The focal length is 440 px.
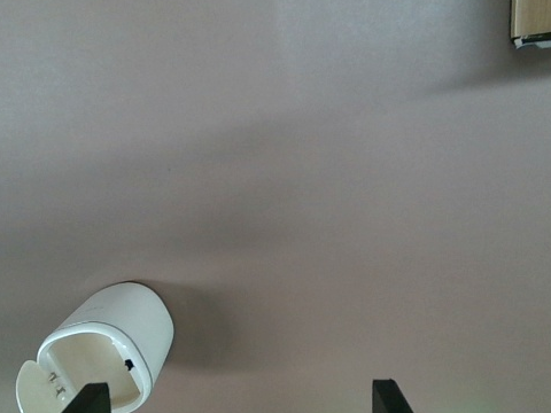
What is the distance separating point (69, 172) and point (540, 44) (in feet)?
1.874

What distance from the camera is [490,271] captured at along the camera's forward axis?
1.900 ft

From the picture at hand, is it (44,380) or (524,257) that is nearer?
(44,380)

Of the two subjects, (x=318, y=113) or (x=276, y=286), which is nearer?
(x=318, y=113)

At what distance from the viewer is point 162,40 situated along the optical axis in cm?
52.6

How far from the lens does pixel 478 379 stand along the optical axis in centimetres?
63.1

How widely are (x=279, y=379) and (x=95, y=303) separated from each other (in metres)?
0.290

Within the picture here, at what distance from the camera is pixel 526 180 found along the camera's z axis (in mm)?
539

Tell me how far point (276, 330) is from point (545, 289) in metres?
0.369

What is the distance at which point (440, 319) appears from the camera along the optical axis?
1.990 feet

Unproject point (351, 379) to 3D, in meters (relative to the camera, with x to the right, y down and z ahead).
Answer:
(0.114, 0.258, 0.648)

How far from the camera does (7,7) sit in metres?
0.529

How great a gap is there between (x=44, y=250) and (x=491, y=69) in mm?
627

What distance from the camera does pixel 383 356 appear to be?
0.631 metres

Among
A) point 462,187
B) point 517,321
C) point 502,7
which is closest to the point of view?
point 502,7

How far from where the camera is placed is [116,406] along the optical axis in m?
0.544

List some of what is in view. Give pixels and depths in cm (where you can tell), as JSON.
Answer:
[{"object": "trash can", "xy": [108, 347]}, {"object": "lid", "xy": [38, 396], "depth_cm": 50.4}]

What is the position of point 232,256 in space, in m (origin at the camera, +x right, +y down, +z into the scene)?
(-0.059, 0.068, 0.602)
